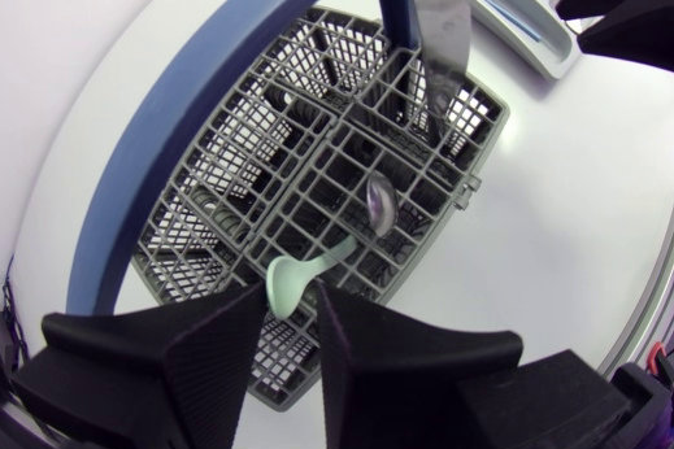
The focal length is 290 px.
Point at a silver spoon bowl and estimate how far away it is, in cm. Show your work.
Position in the image: (382, 205)
Edges: (381, 174), (381, 236)
Span in pixels = 236 - 174 = 62 px
Real span: about 2.7 cm
Depth = focal length * real span / span in pixels = 290 * 2.7 / 62 = 12.6 cm
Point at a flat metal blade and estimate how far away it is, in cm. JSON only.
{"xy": [444, 40], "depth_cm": 8.4}
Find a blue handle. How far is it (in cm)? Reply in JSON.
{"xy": [153, 170], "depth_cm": 5.6}
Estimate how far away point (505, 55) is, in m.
0.235
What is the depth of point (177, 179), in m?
0.176
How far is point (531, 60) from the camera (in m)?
0.204
